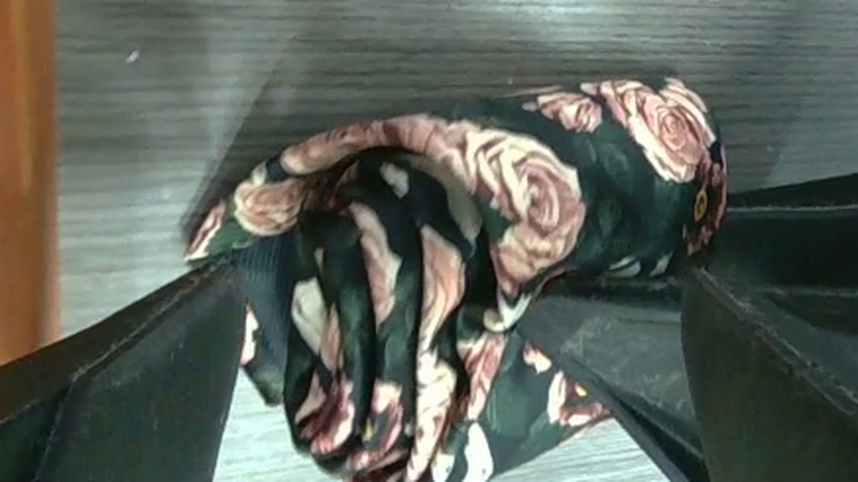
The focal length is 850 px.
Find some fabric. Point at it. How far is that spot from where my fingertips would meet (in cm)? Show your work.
Where the fingertips would meet: pixel (459, 276), depth ~ 14.9 cm
Fabric: pixel (396, 233), depth ~ 14.4 cm
Forward = object depth - fingertip depth = 14.4 - 14.9 = -0.5 cm
Right of the fingertips ~ -1.1 cm
Down from the fingertips ~ -0.8 cm
Straight-line distance = sqrt(forward**2 + right**2 + down**2) = sqrt((-0.5)**2 + (-1.1)**2 + (-0.8)**2) = 1.4 cm
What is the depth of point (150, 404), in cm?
10.6
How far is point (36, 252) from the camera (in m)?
0.111
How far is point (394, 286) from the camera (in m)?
0.142
